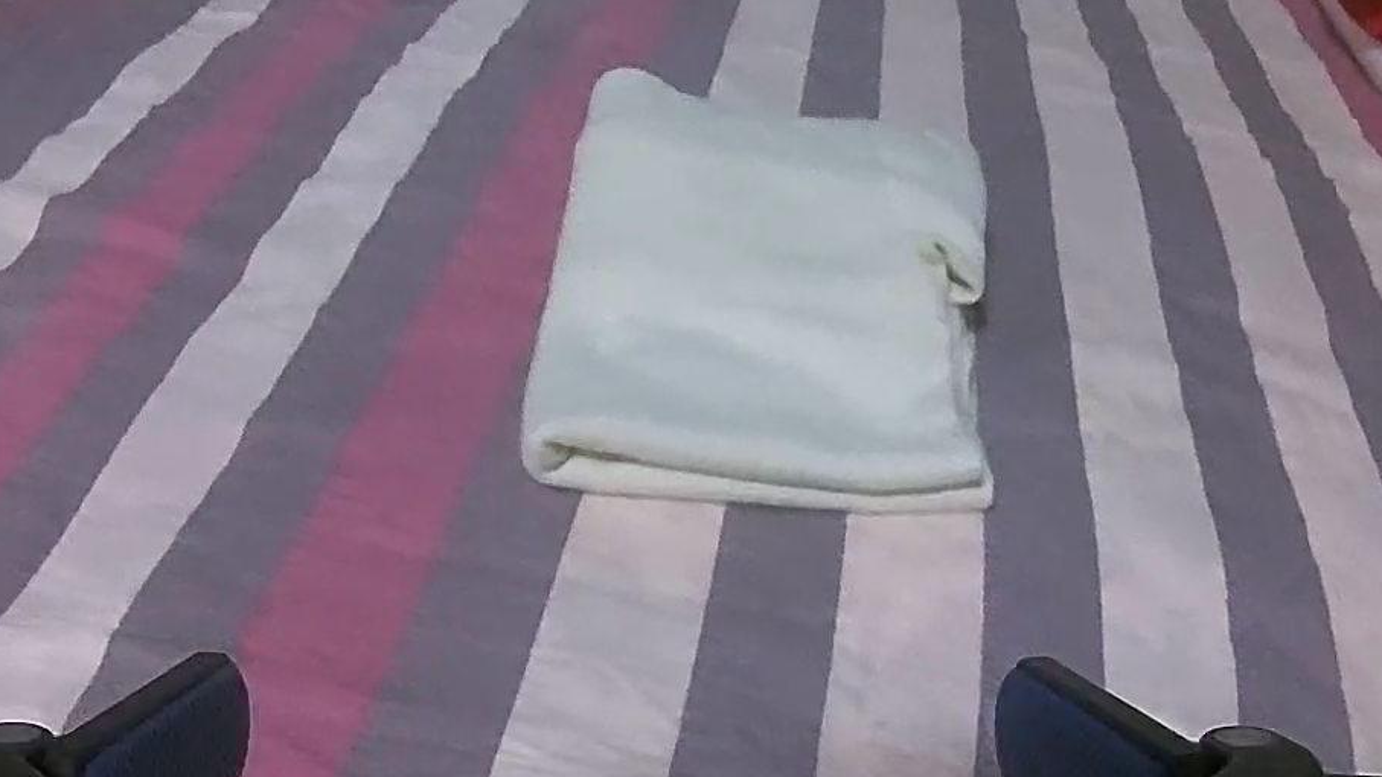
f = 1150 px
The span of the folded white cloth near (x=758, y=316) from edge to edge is 7.6 in.
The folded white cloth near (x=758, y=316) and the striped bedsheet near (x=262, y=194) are 11.4 in apart.
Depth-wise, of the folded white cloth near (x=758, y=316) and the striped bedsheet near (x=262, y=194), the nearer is the folded white cloth.
